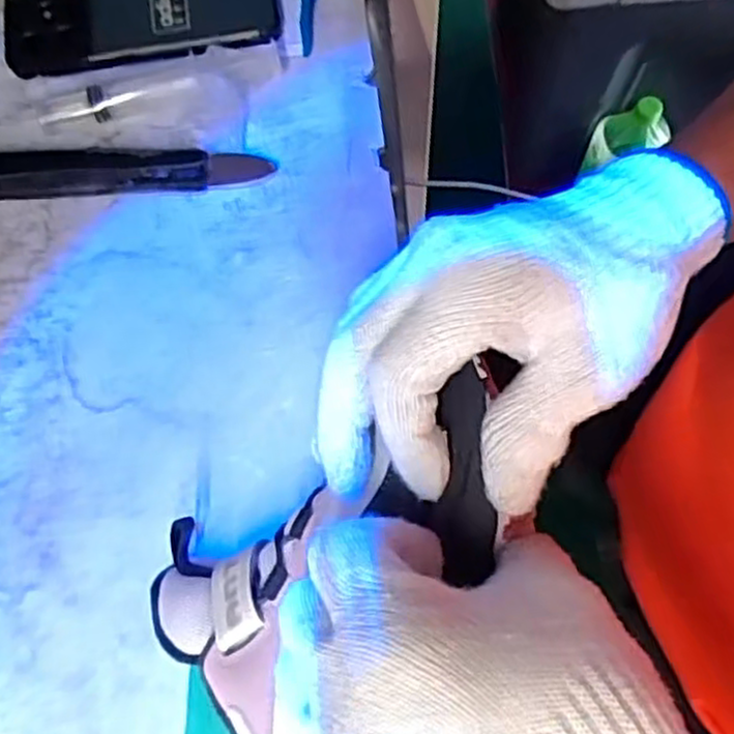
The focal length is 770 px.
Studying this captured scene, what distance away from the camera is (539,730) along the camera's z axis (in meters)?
0.21

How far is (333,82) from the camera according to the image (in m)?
0.46

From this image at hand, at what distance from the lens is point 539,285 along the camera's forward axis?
0.26 meters

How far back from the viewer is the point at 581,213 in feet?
0.92

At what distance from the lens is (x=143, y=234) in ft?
1.41

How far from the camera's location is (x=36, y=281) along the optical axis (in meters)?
0.42

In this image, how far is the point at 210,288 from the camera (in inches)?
16.61

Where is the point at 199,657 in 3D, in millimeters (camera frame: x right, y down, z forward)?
(-69, 120, 324)

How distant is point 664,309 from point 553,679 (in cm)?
13.3

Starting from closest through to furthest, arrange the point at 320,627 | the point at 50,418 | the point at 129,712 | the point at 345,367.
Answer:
the point at 320,627
the point at 345,367
the point at 129,712
the point at 50,418

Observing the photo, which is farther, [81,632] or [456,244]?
[81,632]

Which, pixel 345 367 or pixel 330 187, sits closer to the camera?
pixel 345 367

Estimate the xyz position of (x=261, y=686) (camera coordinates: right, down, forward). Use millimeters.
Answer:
(-41, 124, 306)

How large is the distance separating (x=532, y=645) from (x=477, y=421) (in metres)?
0.09

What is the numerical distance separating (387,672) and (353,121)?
1.064ft

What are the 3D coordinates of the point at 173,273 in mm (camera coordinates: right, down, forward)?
(-107, -52, 425)

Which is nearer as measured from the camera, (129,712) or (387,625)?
(387,625)

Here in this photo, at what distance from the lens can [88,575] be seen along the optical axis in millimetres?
377

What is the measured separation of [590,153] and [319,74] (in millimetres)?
654

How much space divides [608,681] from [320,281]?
25.6 centimetres

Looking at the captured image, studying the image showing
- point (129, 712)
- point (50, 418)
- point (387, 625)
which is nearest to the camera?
point (387, 625)

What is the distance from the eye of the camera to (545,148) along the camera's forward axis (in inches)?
39.89

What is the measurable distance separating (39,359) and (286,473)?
5.77 inches
